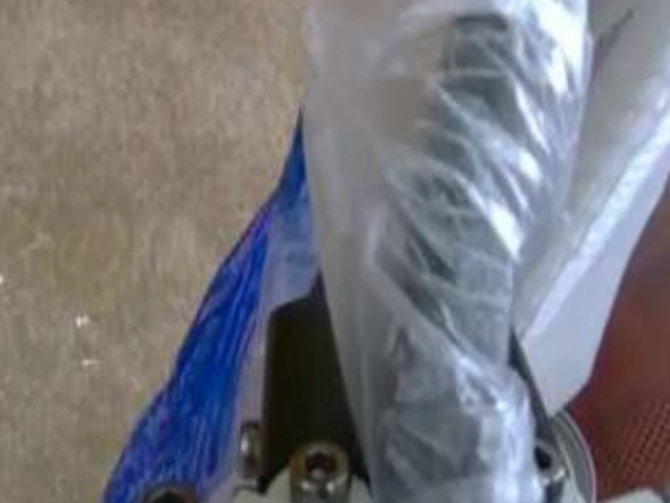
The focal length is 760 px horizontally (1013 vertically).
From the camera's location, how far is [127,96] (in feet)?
1.887

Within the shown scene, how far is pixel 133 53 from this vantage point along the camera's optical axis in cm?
59.8

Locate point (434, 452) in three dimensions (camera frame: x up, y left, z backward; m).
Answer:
(-0.020, -0.013, -0.102)

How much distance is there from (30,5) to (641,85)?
20.92 inches

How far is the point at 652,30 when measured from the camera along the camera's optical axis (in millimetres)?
155

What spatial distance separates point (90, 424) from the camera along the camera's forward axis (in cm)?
44.5

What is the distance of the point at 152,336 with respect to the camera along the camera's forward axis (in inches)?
19.27

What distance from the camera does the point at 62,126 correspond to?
0.539 meters

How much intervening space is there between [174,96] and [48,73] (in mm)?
94

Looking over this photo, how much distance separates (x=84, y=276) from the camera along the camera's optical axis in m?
0.490

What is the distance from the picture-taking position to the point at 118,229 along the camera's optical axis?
517 millimetres

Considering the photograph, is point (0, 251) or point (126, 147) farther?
point (126, 147)

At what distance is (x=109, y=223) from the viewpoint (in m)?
0.515

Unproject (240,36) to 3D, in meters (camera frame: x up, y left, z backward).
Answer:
(0.138, 0.082, -0.655)

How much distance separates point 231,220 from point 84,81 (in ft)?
0.448

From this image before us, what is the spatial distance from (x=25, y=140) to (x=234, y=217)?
5.95 inches

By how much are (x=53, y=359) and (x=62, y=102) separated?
0.163m

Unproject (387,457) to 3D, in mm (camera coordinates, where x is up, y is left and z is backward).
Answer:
(-21, -7, -102)

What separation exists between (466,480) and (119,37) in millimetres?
554
